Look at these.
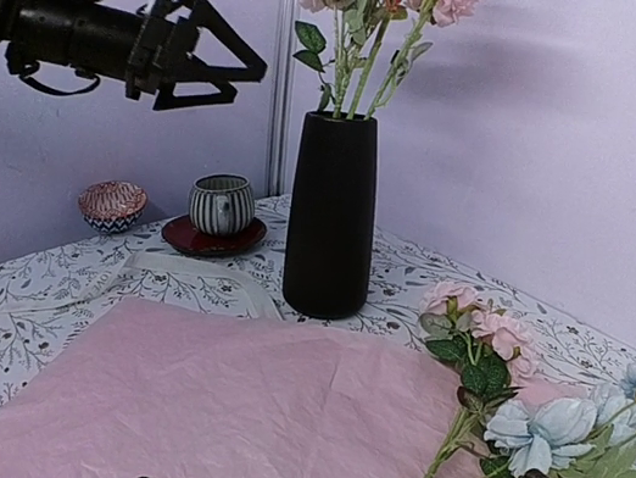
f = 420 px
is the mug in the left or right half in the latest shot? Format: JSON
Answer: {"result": "left"}
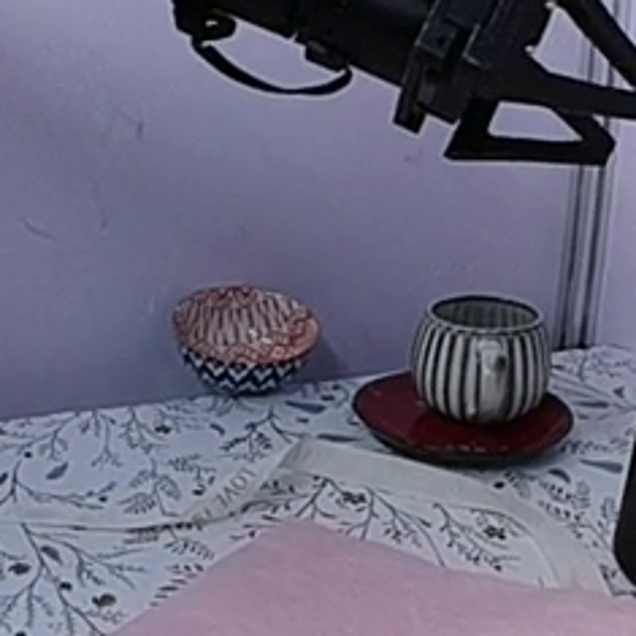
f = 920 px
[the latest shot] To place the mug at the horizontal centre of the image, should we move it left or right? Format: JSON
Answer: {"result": "left"}
